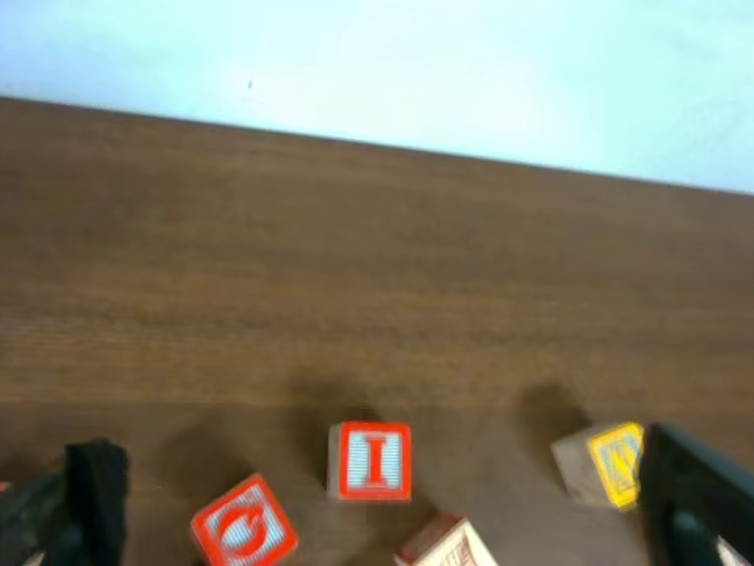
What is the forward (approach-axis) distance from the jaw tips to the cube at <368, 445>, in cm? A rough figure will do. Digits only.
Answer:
9
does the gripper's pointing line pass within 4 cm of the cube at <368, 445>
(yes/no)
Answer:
no
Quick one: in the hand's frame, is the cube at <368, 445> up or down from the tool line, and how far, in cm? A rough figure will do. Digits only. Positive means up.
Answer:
-8
